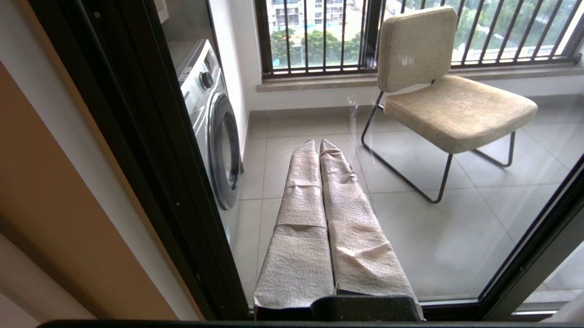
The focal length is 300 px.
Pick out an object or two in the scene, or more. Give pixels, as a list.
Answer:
- door glass (456,237)

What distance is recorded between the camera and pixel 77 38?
396 millimetres

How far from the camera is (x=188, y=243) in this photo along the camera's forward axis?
762 mm

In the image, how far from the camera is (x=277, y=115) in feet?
7.29

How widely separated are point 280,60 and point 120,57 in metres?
1.79

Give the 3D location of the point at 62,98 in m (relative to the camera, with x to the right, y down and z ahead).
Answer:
(-0.326, -0.105, 0.414)

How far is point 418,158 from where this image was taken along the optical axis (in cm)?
183.2

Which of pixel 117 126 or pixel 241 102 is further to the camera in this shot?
pixel 241 102

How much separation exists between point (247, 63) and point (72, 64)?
66.49 inches

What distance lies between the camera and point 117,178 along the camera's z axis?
52.7 cm

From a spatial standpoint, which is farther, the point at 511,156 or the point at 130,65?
the point at 511,156

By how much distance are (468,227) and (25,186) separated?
164.7 cm

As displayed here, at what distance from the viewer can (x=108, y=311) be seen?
0.75 metres

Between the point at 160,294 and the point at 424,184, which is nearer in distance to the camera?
the point at 160,294

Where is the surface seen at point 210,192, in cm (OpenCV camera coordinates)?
(-18.6, 4.6, 67.1)

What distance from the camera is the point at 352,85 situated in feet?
6.91

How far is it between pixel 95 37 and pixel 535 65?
2620 mm

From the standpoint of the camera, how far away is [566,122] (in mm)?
1995
